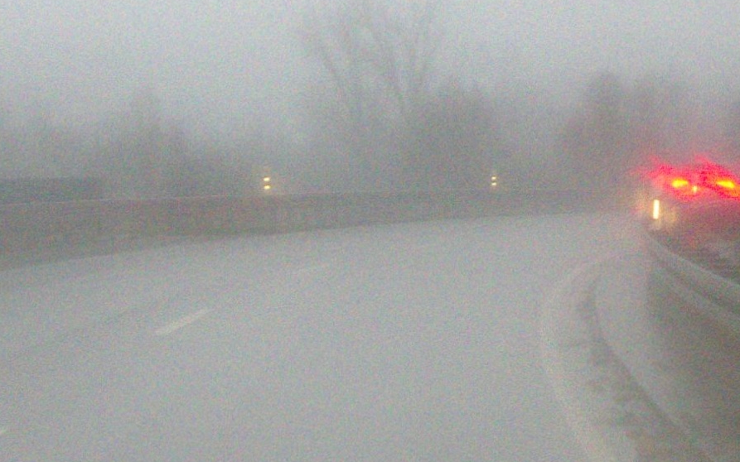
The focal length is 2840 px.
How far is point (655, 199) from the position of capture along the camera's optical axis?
29014 millimetres

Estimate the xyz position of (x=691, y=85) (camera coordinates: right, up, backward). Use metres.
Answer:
(3.28, 1.47, -29.14)

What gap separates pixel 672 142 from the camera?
29.1 meters

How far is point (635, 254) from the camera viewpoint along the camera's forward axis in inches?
1143

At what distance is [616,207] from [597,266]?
0.63m

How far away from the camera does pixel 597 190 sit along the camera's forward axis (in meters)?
29.3

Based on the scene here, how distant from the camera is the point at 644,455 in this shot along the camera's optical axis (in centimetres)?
1471

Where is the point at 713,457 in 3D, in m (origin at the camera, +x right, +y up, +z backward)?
(1.77, -1.15, -14.68)

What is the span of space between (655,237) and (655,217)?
20 centimetres

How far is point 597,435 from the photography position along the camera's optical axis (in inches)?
630

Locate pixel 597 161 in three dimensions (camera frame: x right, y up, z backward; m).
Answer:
(2.34, 0.70, -29.24)

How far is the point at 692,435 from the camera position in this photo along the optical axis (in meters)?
15.2

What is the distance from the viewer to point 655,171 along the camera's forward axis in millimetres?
29186

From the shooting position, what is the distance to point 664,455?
1475 cm

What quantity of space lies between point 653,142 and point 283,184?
27.6 metres

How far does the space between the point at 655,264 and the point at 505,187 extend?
4914 cm
